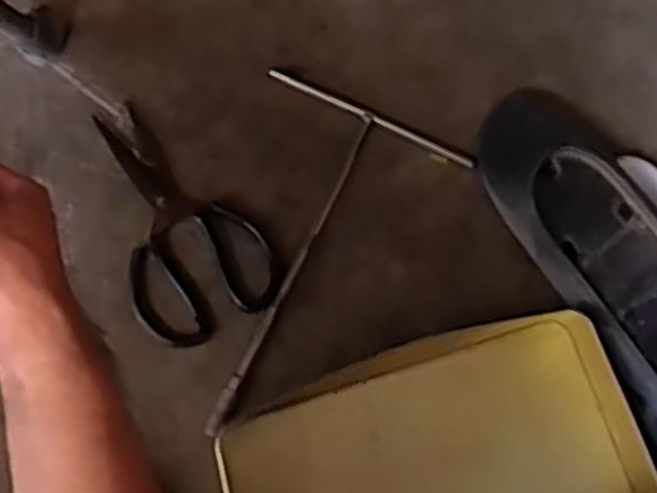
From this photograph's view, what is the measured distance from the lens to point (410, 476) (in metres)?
0.671

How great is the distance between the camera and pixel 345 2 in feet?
2.565

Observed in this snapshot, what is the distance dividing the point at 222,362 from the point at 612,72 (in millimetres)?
442

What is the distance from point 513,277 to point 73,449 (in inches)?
17.23

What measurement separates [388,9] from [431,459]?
408 mm

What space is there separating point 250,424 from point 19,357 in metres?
0.272

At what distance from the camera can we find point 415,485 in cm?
67.1

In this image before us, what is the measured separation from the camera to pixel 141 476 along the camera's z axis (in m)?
0.395

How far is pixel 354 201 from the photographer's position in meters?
0.729

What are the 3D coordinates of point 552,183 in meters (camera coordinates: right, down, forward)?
(0.193, -0.055, 0.721)

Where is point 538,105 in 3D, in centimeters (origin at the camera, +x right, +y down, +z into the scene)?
(18.4, -12.5, 73.3)

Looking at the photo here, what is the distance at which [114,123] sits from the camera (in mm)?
737

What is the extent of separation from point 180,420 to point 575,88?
0.454 metres

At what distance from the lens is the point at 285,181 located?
0.733m

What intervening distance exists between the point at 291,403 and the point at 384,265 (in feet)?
0.473

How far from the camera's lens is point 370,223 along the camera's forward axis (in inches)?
28.68

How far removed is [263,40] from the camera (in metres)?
0.770

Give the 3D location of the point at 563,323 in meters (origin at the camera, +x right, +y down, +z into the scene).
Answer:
(0.201, 0.065, 0.719)
